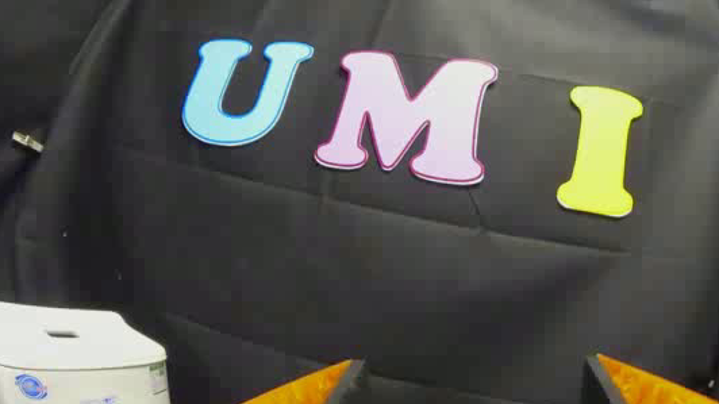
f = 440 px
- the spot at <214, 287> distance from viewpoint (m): 0.924
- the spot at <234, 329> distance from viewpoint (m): 0.888
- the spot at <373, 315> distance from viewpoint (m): 0.816
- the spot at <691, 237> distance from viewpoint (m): 0.671
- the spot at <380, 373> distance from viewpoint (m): 0.788
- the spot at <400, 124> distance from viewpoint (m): 0.887
